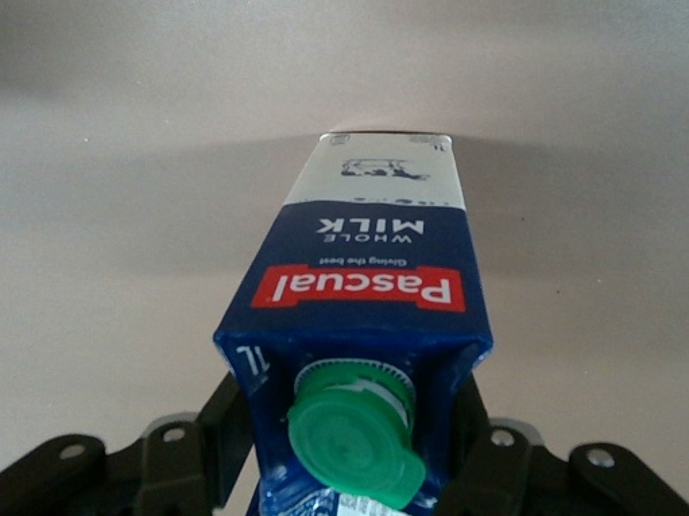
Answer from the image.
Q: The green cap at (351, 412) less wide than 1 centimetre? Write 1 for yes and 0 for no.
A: 0
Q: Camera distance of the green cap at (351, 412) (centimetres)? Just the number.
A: 11.8
